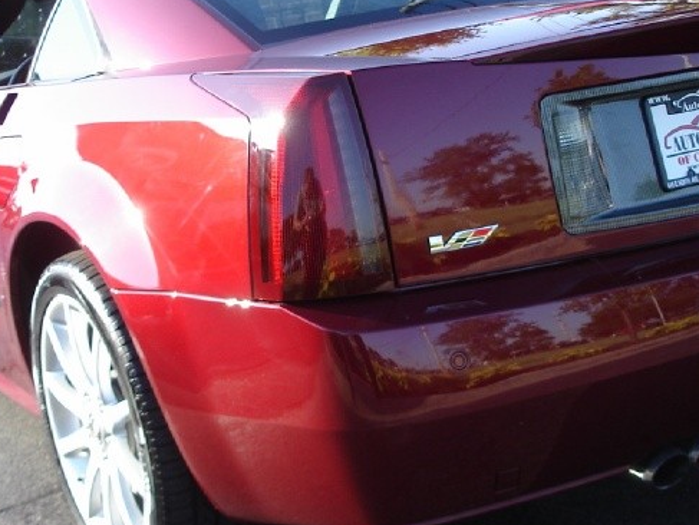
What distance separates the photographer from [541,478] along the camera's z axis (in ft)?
7.81

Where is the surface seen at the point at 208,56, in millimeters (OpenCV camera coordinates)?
(-295, -433, 2814)

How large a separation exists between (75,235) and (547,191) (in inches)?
40.8

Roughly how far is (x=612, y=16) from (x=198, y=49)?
2.86ft

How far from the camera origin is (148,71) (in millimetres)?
2884

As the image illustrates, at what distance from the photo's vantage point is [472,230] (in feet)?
7.56

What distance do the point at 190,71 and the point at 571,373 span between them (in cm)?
101

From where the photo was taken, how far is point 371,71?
234cm

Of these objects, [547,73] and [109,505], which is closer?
[547,73]

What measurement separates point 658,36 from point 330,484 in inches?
40.3

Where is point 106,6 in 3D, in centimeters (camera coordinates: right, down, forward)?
(-57, -60, 316)

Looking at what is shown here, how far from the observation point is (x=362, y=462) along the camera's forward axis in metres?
2.24

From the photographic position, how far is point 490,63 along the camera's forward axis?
2.38 m

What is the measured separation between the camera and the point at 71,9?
3.42 metres

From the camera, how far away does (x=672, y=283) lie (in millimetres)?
2377

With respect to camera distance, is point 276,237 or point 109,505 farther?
point 109,505

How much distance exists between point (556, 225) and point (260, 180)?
529 mm

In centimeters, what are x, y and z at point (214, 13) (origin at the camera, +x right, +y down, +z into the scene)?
(-29, -54, 292)

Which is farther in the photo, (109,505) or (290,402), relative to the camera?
(109,505)

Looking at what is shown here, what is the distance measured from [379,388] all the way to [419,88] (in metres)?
0.53

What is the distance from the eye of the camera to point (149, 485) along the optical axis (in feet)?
8.80
